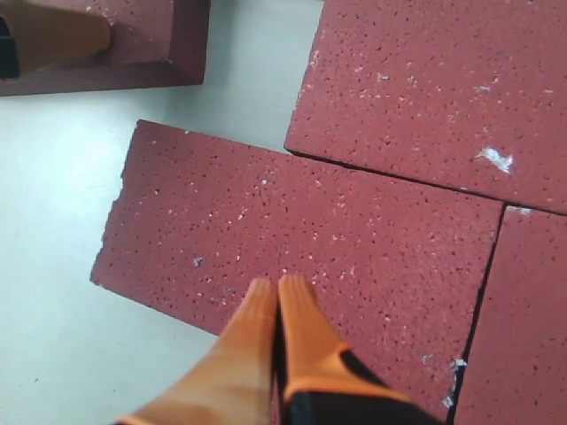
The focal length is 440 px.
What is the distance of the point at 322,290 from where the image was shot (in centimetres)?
25.1

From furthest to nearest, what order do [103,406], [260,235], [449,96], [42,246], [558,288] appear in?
[42,246], [103,406], [260,235], [449,96], [558,288]

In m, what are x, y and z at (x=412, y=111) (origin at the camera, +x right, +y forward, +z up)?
(0.073, 0.246, 0.047)

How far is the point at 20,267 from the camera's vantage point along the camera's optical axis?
1.277 ft

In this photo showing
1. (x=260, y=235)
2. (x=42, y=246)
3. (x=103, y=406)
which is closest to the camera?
(x=260, y=235)

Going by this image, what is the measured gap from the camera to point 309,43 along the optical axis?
12.80 inches

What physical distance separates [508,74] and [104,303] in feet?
1.074

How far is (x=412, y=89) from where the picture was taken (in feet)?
0.812

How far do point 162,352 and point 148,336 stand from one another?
1.8 cm

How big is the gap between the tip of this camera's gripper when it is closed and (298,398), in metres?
0.054

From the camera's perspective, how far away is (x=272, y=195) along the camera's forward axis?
0.269 meters

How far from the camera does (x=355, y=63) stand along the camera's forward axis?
0.856 feet

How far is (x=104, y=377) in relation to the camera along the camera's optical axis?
0.349 metres

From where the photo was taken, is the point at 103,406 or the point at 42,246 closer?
the point at 103,406

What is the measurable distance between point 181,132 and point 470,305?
0.206 metres

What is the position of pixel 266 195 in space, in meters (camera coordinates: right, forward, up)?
(-0.010, 0.270, -0.001)

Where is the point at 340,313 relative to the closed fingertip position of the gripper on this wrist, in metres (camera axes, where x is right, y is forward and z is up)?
(0.033, 0.126, -0.036)

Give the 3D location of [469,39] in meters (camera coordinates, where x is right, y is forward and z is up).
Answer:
(0.102, 0.240, 0.084)

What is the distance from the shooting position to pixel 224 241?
0.276 m

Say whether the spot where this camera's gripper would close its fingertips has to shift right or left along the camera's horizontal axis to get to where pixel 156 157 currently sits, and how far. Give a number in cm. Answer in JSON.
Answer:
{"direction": "left", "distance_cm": 8.6}

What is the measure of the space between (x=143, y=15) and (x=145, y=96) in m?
0.071

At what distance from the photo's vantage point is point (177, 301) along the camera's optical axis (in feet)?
0.927

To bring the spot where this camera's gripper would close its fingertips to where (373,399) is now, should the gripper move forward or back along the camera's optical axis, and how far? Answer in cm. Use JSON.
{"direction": "back", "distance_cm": 5.5}

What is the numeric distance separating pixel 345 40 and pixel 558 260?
0.166 metres

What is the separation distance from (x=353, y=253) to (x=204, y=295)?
99 mm

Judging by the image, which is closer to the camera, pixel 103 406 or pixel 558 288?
pixel 558 288

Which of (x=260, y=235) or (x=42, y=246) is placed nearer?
(x=260, y=235)
